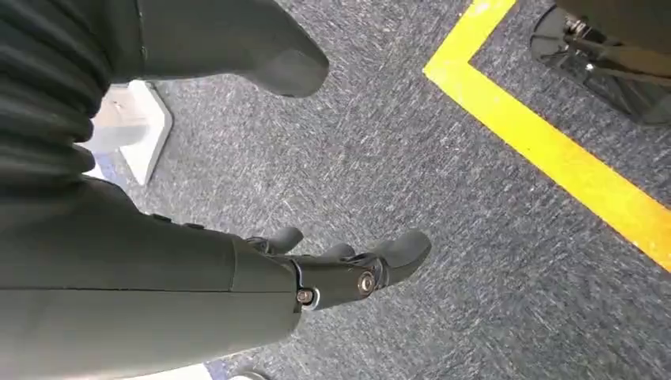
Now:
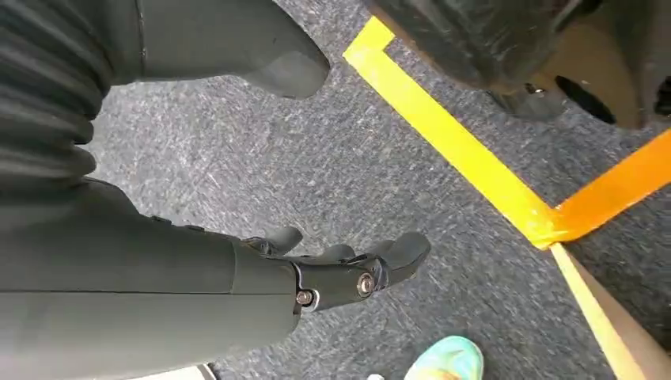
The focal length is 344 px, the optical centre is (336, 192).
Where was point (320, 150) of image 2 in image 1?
[399, 172]
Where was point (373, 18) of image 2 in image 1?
[454, 28]
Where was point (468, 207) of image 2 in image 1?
[581, 234]
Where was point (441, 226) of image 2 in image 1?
[547, 255]
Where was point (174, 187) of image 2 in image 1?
[250, 213]
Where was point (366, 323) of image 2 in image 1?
[456, 363]
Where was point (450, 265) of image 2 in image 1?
[561, 302]
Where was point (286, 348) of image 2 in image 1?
out of view
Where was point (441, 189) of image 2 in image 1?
[546, 213]
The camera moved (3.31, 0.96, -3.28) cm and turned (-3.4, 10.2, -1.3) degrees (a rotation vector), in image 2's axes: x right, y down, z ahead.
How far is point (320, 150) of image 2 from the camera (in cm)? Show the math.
Same point in image 1: (399, 172)
Lens distortion: small
With the camera's turn undone = (399, 172) rotated by (3.4, -10.2, 1.3) degrees = (338, 153)
Shift in x = 338 - 320 = 18 px
Pixels from centre = 338 - 336 = 2 px
Depth = (focal length * move right - pixels from centre * move ahead) / shift = (344 * 3.31 - 2 * (-3.28)) / 18 = (1138.64 - (-6.56)) / 18 = 1145.2 / 18 = 63.6 cm
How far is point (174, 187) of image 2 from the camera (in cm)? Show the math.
Same point in image 1: (250, 213)
Lens distortion: small
With the camera's turn undone = (250, 213) rotated by (3.4, -10.2, 1.3) degrees = (181, 190)
Shift in x = 181 - 174 = 7 px, too small to triangulate
Depth by eye ≈ 82.1 cm
